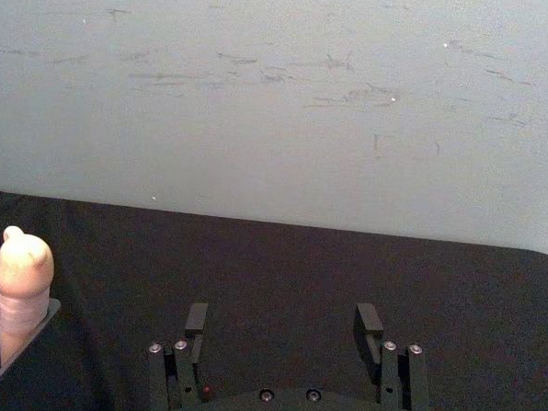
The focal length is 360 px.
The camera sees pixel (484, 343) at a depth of 29 centimeters.
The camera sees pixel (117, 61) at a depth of 36 centimeters.
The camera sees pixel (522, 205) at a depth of 39 centimeters.
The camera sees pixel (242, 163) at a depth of 40 centimeters.
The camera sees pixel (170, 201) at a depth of 44 centimeters.
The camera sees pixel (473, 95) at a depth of 34 centimeters.
